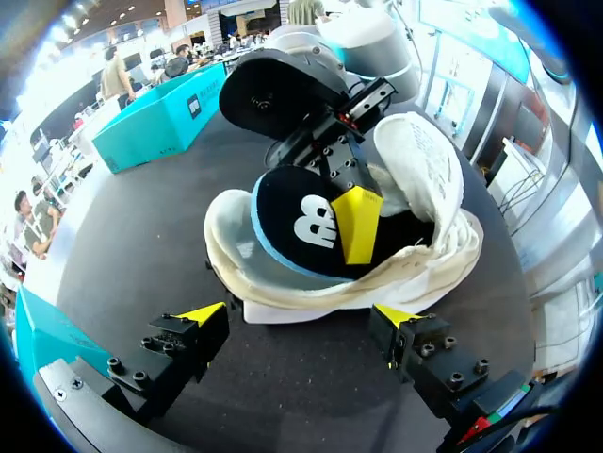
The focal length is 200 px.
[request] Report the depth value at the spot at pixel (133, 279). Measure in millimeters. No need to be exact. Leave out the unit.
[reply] 204
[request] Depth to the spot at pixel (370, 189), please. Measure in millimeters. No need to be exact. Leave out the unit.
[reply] 100
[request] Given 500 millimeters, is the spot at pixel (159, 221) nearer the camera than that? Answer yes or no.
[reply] yes
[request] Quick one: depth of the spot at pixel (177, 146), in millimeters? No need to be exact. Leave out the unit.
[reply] 345
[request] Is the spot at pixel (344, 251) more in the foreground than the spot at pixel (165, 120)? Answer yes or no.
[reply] yes
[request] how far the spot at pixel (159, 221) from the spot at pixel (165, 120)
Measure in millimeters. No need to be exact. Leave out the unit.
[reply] 212
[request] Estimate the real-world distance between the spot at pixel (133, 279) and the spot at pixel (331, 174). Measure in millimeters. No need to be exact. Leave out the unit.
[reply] 290
